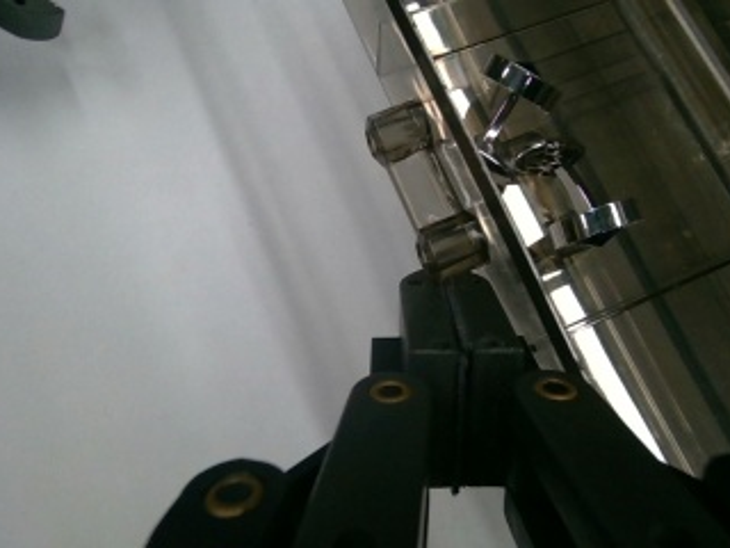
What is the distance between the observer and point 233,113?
0.198m

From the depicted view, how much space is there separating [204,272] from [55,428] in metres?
0.070

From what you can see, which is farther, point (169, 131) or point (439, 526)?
point (169, 131)

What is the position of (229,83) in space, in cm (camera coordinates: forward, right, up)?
(20.1, -5.4, 7.6)

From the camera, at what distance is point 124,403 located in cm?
17.3

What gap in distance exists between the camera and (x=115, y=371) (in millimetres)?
175

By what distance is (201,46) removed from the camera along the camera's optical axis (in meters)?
0.205

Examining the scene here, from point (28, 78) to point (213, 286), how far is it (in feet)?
0.371

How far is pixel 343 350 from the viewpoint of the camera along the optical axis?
0.575 ft

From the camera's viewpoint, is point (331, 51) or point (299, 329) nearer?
point (299, 329)

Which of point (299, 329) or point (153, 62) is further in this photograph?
point (153, 62)

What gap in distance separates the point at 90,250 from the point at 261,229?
61mm

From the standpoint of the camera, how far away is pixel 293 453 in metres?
0.168

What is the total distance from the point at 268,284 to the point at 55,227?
0.263 feet

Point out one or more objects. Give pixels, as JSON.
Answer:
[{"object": "shiny chrome latch", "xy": [537, 154]}]

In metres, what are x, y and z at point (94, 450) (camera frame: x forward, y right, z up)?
(0.169, -0.089, -0.059)

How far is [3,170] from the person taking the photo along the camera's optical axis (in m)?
0.192

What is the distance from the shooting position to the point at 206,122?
0.197 metres
